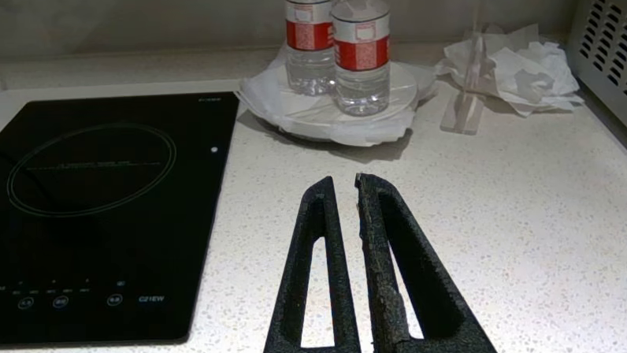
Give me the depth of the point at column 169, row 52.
That's 0.756 m.
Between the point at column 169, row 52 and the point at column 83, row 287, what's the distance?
It's about 0.429 m.
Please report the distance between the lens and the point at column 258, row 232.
Its depth is about 0.484 m.
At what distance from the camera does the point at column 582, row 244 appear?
Around 0.456 m.
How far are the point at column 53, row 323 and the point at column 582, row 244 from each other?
Best guess: 0.460 m.
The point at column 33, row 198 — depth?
Depth: 0.536 m.
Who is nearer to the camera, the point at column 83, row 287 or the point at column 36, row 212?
the point at column 83, row 287
